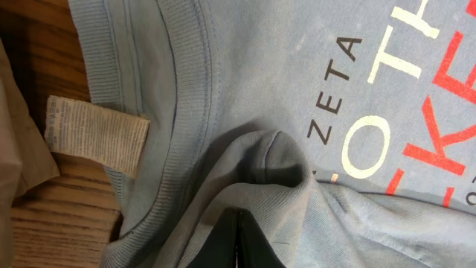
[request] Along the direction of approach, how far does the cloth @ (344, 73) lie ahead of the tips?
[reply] 6.4 cm more.
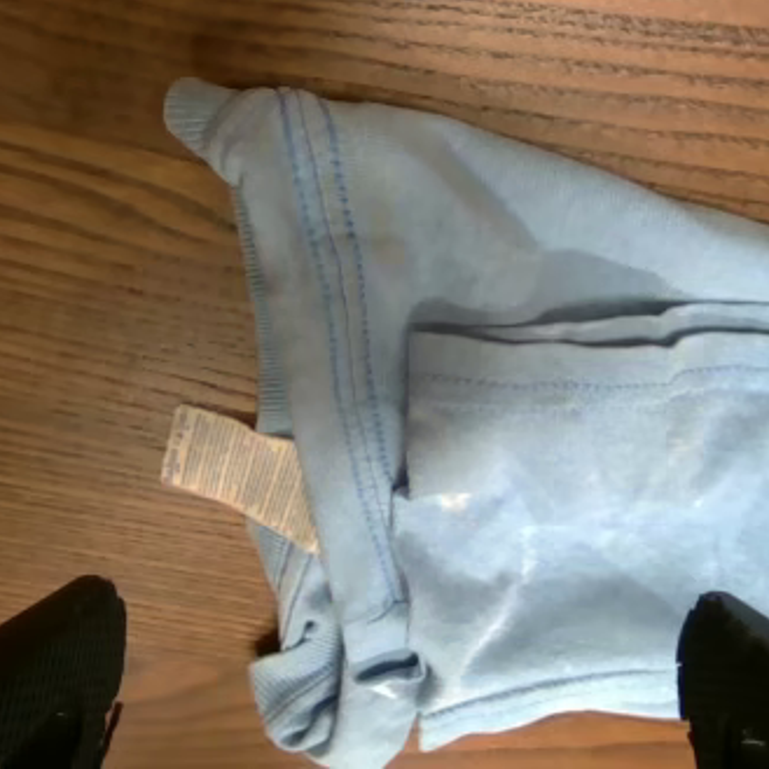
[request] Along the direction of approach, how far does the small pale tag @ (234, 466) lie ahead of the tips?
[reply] 10.0 cm more.
